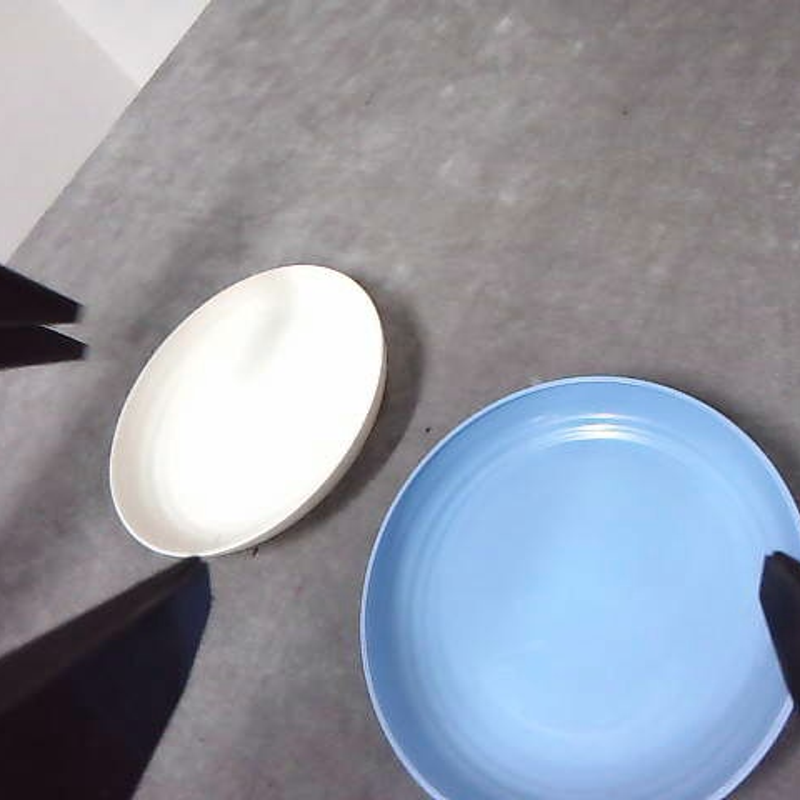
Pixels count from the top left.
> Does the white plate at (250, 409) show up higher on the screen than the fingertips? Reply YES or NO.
YES.
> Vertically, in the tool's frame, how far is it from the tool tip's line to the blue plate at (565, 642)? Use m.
You need 0.146 metres down.
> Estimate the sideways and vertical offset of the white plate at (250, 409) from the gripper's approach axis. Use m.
Move 0.151 metres left and 0.109 metres down.
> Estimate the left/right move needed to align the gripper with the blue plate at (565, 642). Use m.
Close to 0.035 metres right.
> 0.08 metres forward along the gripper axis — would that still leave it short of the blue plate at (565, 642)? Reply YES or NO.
YES
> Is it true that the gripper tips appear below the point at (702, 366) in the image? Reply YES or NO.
YES.
